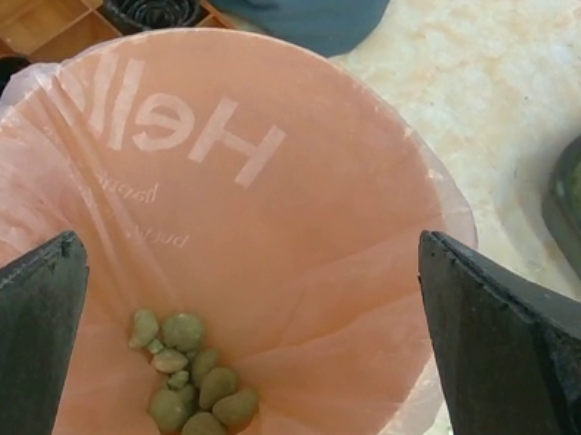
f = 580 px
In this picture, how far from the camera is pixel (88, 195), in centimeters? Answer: about 32.9 cm
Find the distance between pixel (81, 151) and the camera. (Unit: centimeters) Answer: about 31.0 cm
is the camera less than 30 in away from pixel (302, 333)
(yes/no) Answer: yes
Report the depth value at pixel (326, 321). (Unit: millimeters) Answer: about 339 mm
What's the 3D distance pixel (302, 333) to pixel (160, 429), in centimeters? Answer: about 14.0 cm
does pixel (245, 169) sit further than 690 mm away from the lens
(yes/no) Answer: no
